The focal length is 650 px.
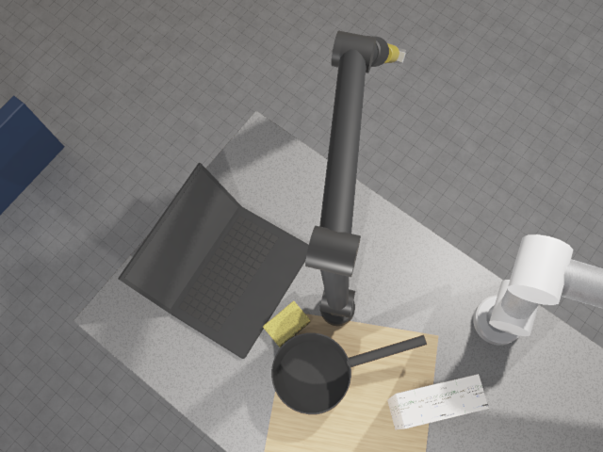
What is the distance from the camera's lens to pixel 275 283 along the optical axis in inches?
59.93

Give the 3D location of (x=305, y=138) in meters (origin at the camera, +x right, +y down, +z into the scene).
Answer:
(0.017, -0.356, 2.646)

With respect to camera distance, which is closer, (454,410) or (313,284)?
(454,410)

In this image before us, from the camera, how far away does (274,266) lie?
1.536 m

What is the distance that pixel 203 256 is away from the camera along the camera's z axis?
153.6 centimetres

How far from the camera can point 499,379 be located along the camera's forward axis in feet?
4.727

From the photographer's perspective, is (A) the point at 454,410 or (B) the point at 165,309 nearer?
(A) the point at 454,410

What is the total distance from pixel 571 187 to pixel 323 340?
5.013 feet

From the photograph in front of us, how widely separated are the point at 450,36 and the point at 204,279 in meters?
1.770

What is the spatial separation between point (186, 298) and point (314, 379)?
0.353 m

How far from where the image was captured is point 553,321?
4.838 feet

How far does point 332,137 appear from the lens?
101.1 centimetres

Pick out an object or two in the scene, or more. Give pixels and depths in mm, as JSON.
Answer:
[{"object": "sponge", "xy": [286, 324], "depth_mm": 1474}, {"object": "laptop", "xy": [216, 264], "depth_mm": 1544}, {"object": "pot", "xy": [321, 370], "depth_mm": 1460}, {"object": "box", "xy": [437, 402], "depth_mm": 1226}]

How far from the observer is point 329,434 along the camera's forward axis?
55.94 inches

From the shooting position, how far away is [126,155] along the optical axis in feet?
8.739

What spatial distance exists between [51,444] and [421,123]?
6.114 ft

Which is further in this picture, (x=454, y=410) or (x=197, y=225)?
(x=197, y=225)

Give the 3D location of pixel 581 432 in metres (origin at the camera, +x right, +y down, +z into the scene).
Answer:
(0.605, 0.447, 1.398)
